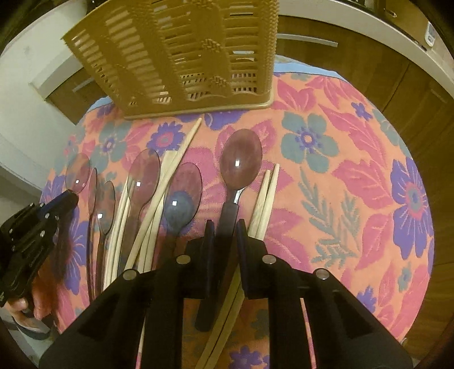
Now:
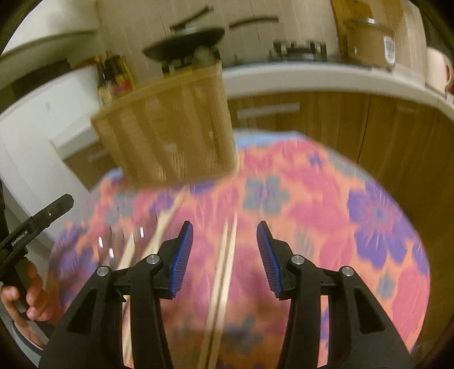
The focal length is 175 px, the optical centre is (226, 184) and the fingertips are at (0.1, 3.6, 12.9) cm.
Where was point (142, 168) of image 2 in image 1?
[138, 93]
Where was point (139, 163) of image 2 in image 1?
[134, 86]
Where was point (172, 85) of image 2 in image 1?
out of view
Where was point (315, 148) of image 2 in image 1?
[359, 96]
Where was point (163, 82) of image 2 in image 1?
out of view
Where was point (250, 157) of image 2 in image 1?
[285, 87]
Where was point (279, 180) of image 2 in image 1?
[324, 126]
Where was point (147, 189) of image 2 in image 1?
[145, 121]
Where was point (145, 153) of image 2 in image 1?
[144, 73]
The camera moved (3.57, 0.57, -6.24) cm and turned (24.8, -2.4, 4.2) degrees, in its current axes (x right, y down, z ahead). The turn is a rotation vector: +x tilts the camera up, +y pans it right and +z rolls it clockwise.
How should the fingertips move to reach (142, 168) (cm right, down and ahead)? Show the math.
In image 1: (138, 93)
Lens distortion: too large to triangulate
Depth ≈ 23.3 cm
Right of the camera ≈ -12.3 cm
Down from the camera ≈ -2.4 cm
Offset = (right, down, depth) − fingertips = (-12.3, -2.4, 23.3) − (0.1, 3.6, 12.9) = (-12.4, -6.0, 10.4) cm
Between the fingers? no
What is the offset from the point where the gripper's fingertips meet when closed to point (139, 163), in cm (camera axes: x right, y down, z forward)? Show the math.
In image 1: (134, 86)
Lens distortion: too large to triangulate
Depth ≈ 22.5 cm
Right of the camera ≈ -12.4 cm
Down from the camera ≈ -3.1 cm
Offset = (right, down, depth) − fingertips = (-12.4, -3.1, 22.5) − (0.1, 3.6, 12.9) = (-12.5, -6.7, 9.6) cm
Between the fingers? no
